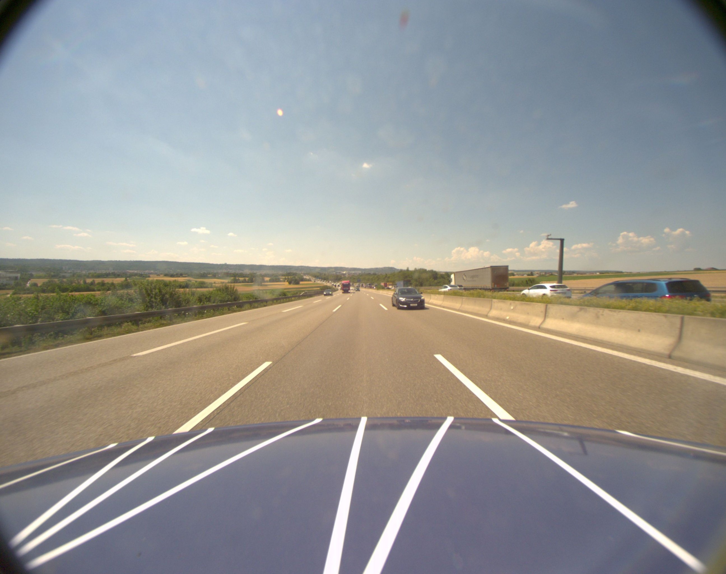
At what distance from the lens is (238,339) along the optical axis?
8.87 metres

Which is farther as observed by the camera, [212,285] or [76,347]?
[212,285]

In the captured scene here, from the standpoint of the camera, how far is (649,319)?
6.18 m

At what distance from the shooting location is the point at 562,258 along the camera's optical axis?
118 ft

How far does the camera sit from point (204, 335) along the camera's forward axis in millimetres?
9947

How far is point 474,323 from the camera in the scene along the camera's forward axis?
35.1 feet

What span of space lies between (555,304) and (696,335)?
448 cm

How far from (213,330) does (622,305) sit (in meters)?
15.1

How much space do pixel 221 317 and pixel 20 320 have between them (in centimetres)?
805

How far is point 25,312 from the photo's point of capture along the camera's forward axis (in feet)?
32.7

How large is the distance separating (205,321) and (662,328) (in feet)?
59.7

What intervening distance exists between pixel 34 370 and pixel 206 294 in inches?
710

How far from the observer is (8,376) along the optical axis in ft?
18.4

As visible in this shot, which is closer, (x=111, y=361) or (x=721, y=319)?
(x=721, y=319)

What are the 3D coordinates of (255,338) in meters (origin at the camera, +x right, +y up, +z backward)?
(-3.82, -1.71, -8.88)

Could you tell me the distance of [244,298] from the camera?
32293mm

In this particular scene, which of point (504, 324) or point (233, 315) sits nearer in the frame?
point (504, 324)

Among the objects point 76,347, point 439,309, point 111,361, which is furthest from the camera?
point 439,309

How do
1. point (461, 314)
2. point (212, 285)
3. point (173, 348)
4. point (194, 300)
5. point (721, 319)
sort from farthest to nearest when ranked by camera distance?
1. point (212, 285)
2. point (194, 300)
3. point (461, 314)
4. point (173, 348)
5. point (721, 319)

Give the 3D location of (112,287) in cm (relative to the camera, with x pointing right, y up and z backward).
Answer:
(-1577, 11, -1595)

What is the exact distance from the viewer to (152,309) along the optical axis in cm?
1647

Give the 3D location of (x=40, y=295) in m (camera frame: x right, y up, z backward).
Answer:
(-14.99, -0.25, -11.78)

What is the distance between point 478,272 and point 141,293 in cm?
3950
